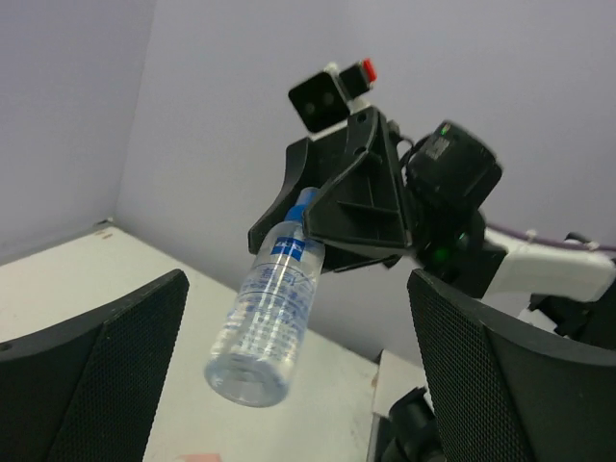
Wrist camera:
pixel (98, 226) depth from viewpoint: 89.2 cm
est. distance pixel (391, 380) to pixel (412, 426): 27.4 cm
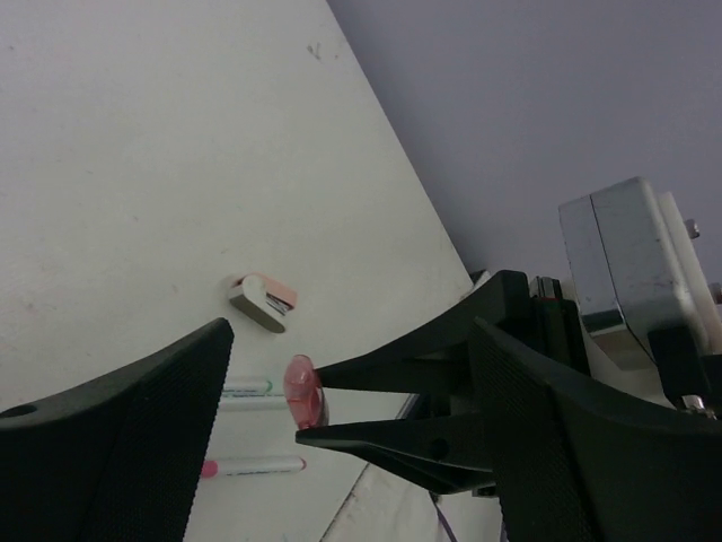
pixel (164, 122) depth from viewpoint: 40.4 cm
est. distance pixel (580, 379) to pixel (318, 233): 43.9 cm
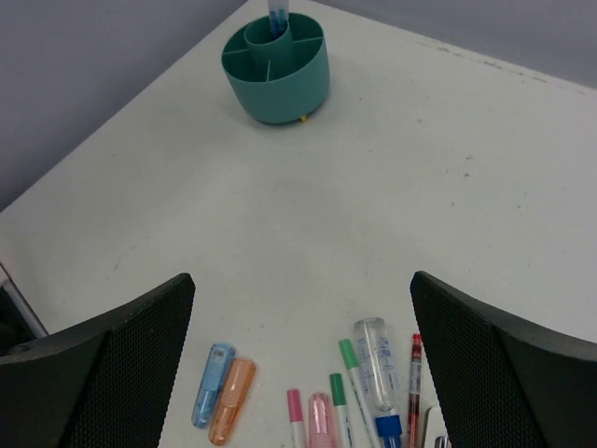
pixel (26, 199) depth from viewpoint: 59.9 cm
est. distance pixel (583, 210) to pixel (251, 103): 43.5 cm
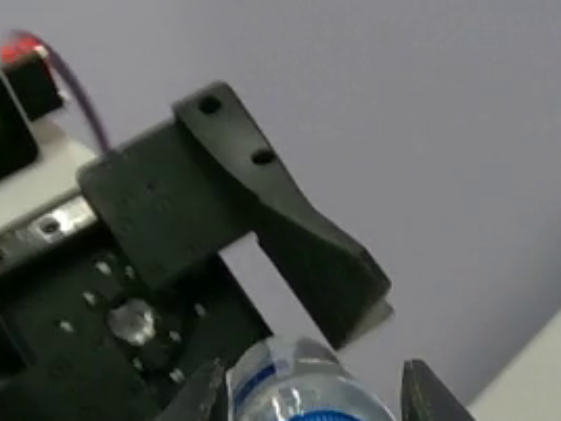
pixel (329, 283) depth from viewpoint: 22.5 cm
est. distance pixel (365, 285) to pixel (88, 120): 52.7 cm
